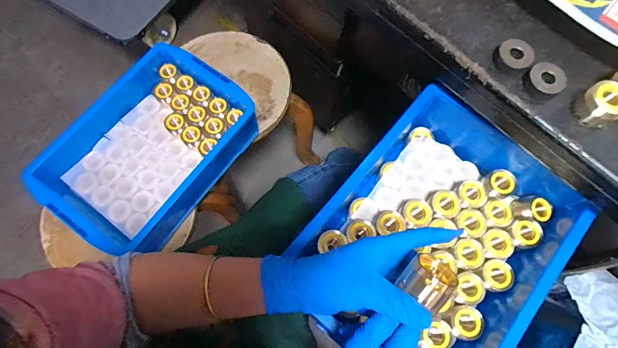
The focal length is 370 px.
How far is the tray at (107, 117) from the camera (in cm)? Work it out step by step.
Edges: (213, 68), (74, 230)
Actual size ≈ 40.7 cm
Apparent size = √((213 − 74)² + (230 − 68)²) = 213 px
Depth = focal length × actual size / apparent size = 370 × 40.7 / 213 = 70.7 cm
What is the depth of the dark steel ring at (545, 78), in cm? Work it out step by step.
Edges: (523, 81), (567, 81)
Actual size ≈ 4.9 cm
Apparent size = 567 − 523 = 44 px
Depth = focal length × actual size / apparent size = 370 × 4.9 / 44 = 41.2 cm
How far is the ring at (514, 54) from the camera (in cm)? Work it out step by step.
Edges: (492, 56), (535, 56)
Actual size ≈ 5.0 cm
Apparent size = 535 − 492 = 43 px
Depth = focal length × actual size / apparent size = 370 × 5.0 / 43 = 43.0 cm
